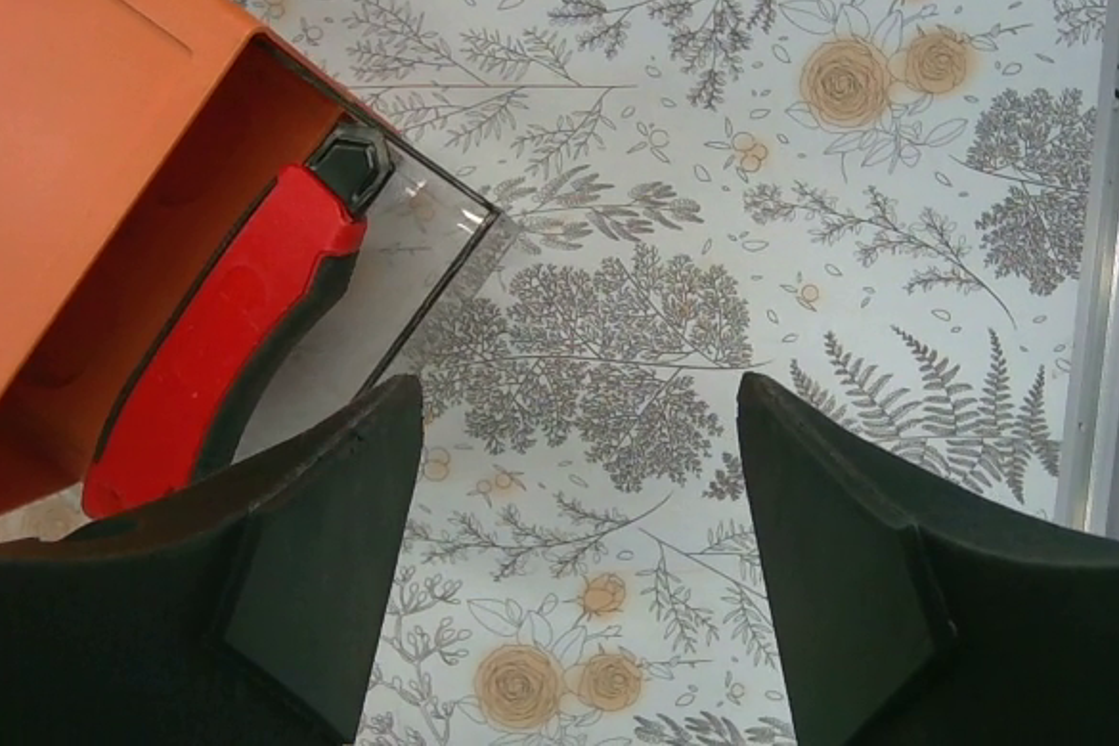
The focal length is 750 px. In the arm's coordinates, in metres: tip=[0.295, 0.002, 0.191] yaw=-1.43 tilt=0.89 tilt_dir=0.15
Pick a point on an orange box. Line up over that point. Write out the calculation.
Orange box: pixel (140, 106)
Spot straight below the gripper: (588, 344)
Offset right in the picture ≈ -0.109 m
Offset up in the picture ≈ 0.067 m
Picture right, in the arm's axes = (cos(yaw), sin(yaw)) = (cos(-1.43), sin(-1.43)) = (0.140, -0.990)
Picture up, in the arm's axes = (-sin(yaw), cos(yaw)) = (0.990, 0.140)
Move = offset right × picture right + offset up × picture up = -0.109 × (0.140, -0.990) + 0.067 × (0.990, 0.140) = (0.051, 0.117) m
Goal = tip + move = (0.295, 0.002) + (0.051, 0.117) = (0.346, 0.119) m
Length of the move = √(0.051² + 0.117²) = 0.128 m
Already lined up (within 0.02 m)? 0.128 ≥ 0.02, so no
